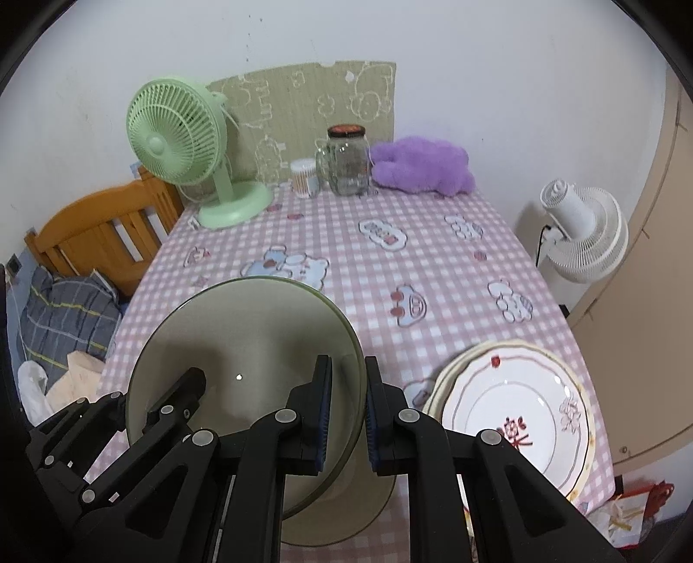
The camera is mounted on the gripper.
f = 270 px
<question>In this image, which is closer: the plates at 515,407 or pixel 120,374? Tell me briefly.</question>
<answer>That would be the plates at 515,407.</answer>
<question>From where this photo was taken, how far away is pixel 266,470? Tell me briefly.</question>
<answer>It's 5.5 cm away.</answer>
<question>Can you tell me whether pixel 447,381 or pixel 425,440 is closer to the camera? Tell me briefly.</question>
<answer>The nearer one is pixel 425,440.</answer>
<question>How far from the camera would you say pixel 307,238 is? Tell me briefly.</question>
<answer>Pixel 307,238 sits about 43.2 cm away.</answer>
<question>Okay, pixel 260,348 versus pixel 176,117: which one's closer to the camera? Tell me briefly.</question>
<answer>Pixel 260,348 is closer to the camera.</answer>
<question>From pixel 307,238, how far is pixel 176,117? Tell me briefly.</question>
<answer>29.5 cm or so.</answer>
